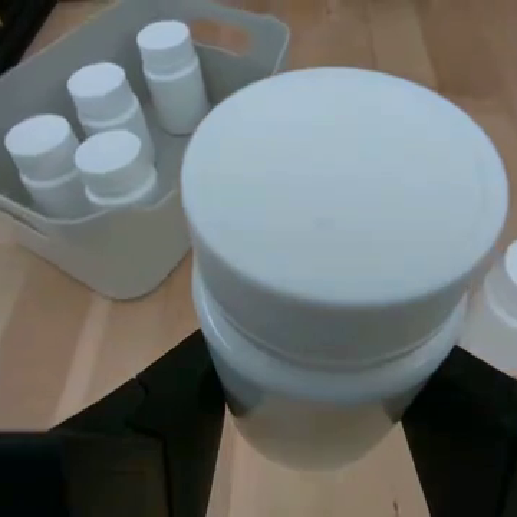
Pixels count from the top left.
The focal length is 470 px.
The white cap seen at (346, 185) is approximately 3.0 cm in width.
